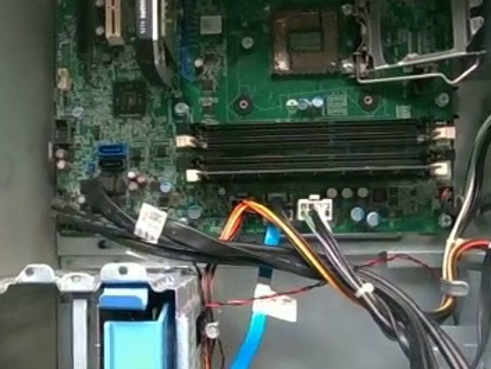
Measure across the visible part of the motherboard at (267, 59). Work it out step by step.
Real size ~ 25.2 cm
Edge pixels: (57, 57), (475, 61)
Size in the image = sqrt((475 - 57)**2 + (61 - 57)**2) = 418 px
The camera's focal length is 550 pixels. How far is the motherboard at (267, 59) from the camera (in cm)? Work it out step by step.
Distance = focal length * real size / size in the image = 550 * 25.2 / 418 = 33.2 cm
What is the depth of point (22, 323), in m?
0.312
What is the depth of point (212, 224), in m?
0.342
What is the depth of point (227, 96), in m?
0.345
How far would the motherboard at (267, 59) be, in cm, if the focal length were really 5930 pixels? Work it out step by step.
Distance = focal length * real size / size in the image = 5930 * 25.2 / 418 = 357.5 cm
